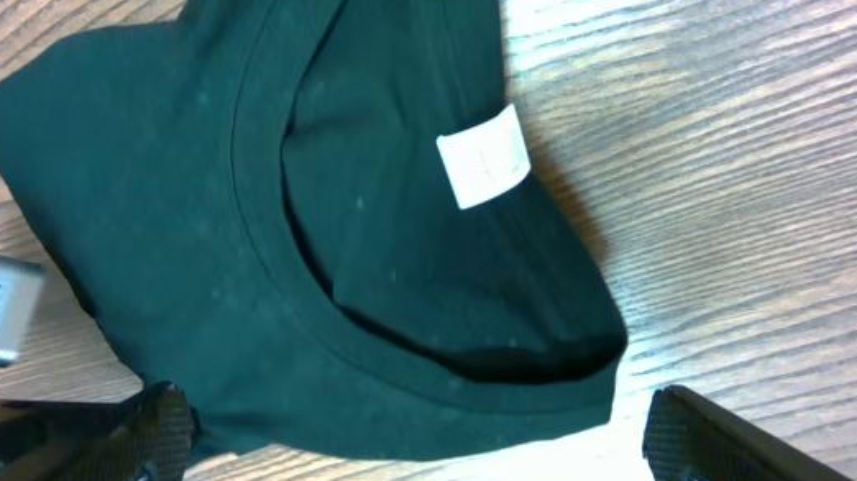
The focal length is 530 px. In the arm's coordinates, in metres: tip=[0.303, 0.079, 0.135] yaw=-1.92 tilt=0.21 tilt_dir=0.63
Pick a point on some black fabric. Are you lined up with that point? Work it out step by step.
Black fabric: pixel (373, 324)
Going straight down, the gripper lands at: (474, 208)
Error right in the image ≈ -0.044 m
Error up in the image ≈ -0.060 m
Image right, in the arm's axes = (cos(yaw), sin(yaw)) = (cos(-1.92), sin(-1.92)) = (-0.342, -0.940)
Image up, in the arm's axes = (-sin(yaw), cos(yaw)) = (0.940, -0.342)
Move = error right · image right + error up · image up = -0.044 · (-0.342, -0.940) + (-0.060) · (0.940, -0.342) = (-0.041, 0.062) m
Goal = tip + move = (0.303, 0.079) + (-0.041, 0.062) = (0.262, 0.141) m
Distance to move = √((-0.041)² + 0.062²) = 0.074 m
Lined up (within 0.02 m)? 0.074 ≥ 0.02, so no
